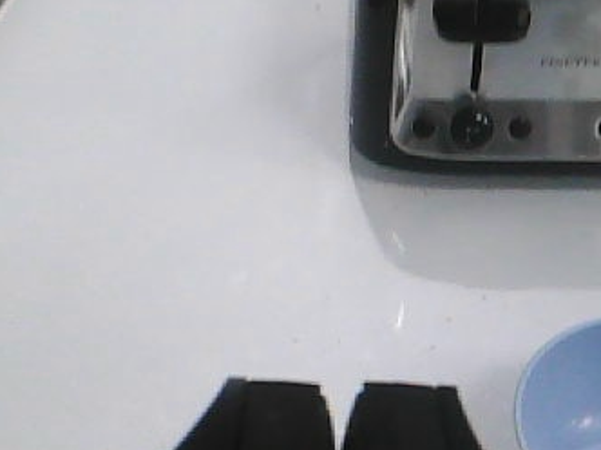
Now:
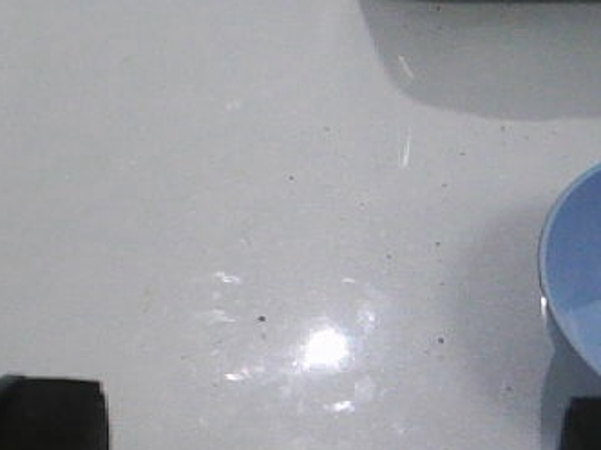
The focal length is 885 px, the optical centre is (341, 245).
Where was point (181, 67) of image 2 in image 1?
[199, 243]
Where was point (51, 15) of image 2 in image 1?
[85, 198]
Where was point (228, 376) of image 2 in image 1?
out of view
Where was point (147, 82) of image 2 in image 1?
[168, 256]
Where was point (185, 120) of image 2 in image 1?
[201, 289]
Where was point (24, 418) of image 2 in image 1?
on the gripper
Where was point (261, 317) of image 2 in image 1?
out of view
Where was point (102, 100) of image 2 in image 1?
[128, 271]
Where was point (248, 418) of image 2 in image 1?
out of view
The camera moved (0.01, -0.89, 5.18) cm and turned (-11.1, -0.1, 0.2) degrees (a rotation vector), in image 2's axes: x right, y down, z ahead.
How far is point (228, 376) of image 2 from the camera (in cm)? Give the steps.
Same point in image 1: out of view, so can't triangulate
Depth ≈ 36.9 cm
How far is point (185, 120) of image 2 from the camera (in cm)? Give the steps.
Same point in image 1: (201, 289)
Lens distortion: small
Corrected for the turn = (201, 289) rotated by (11.1, 0.1, -0.2) degrees = (201, 117)
Parallax in x = 201 - 185 = 16 px
Pixels from centre = 201 - 341 = -140 px
Depth = (focal length · move right - pixels from centre · move ahead) / parallax = (885 · 0.01 - (-140) · 5.18) / 16 = (8.85 - (-725.2)) / 16 = 734.05 / 16 = 45.9 cm
